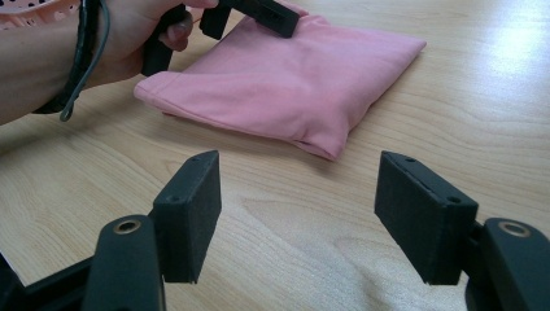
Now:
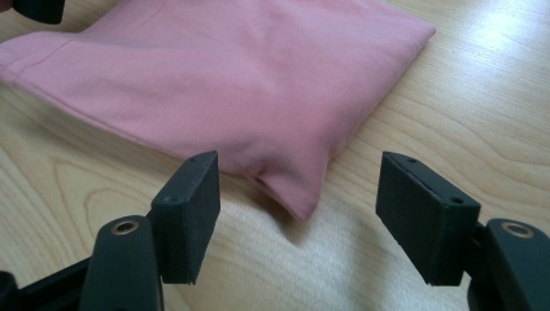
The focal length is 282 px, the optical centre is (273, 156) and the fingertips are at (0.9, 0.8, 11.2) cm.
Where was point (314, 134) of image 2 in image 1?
[337, 104]
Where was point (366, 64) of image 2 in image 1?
[369, 66]
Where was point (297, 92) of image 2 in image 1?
[323, 85]
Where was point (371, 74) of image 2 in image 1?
[373, 72]
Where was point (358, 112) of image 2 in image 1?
[366, 94]
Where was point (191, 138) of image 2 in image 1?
[260, 118]
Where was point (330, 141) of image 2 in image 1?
[348, 110]
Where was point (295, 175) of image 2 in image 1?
[327, 130]
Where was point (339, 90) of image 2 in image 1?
[350, 81]
